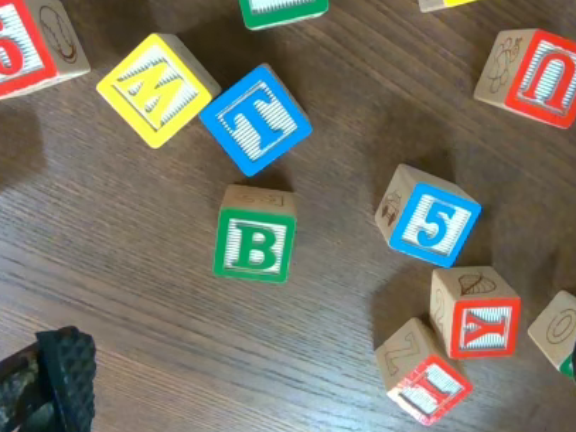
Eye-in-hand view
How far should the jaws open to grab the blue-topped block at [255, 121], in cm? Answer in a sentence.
Width-wise, the blue-topped block at [255, 121] comes in at 3.1 centimeters.
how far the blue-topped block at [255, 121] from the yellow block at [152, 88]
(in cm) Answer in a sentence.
In the real scene, the blue-topped block at [255, 121] and the yellow block at [152, 88] are separated by 3.8 centimeters, point to point.
